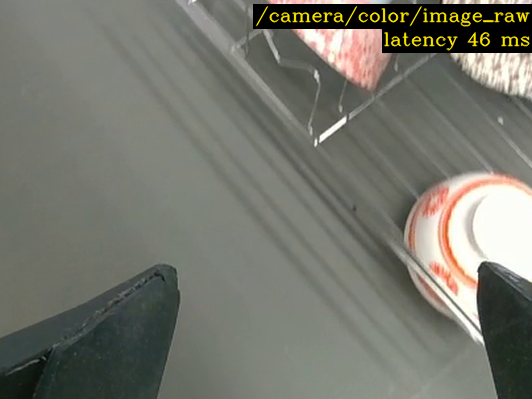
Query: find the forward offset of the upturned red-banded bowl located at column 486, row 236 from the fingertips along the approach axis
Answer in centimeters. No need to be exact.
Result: 12
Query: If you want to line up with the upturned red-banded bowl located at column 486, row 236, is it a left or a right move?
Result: right
